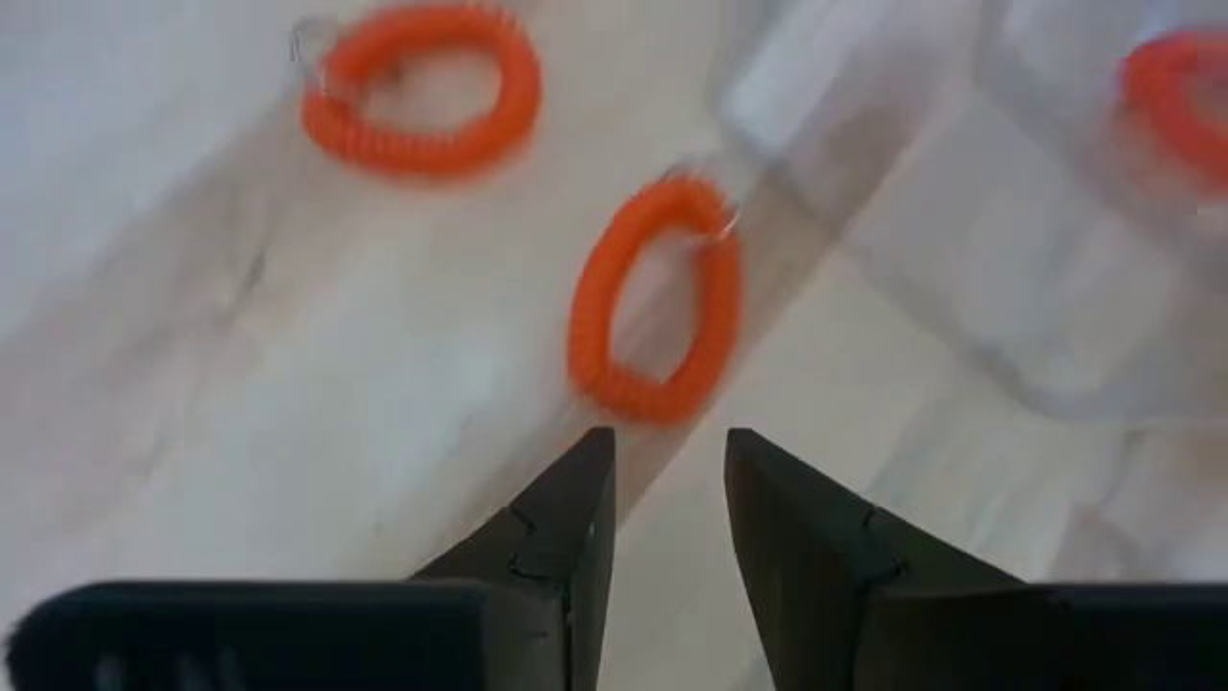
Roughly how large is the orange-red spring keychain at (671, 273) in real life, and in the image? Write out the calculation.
Physical size ≈ 6.4 cm
Opposite edges: (619, 413), (706, 181)
Size in the image = √((706 − 619)² + (413 − 181)²) = 248 px
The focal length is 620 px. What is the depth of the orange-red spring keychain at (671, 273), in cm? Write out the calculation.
Depth = focal length × physical size / size in the image = 620 × 6.4 / 248 = 16.0 cm
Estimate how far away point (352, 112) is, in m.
0.152
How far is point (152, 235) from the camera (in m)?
0.142
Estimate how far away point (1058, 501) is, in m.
0.162
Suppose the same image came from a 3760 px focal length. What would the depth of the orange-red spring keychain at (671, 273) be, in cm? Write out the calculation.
Depth = focal length × physical size / size in the image = 3760 × 6.4 / 248 = 97.0 cm
